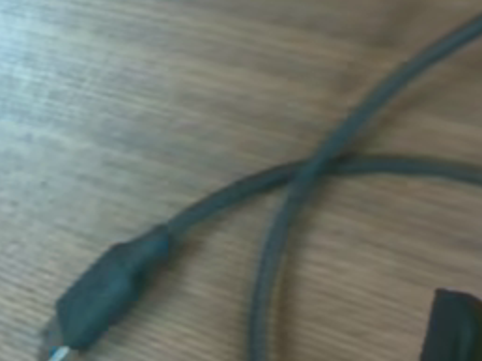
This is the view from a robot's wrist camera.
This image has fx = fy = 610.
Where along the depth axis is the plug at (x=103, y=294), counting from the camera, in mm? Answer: 153mm
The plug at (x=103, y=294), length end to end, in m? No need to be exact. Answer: 0.05m
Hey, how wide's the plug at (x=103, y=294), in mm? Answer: 15mm
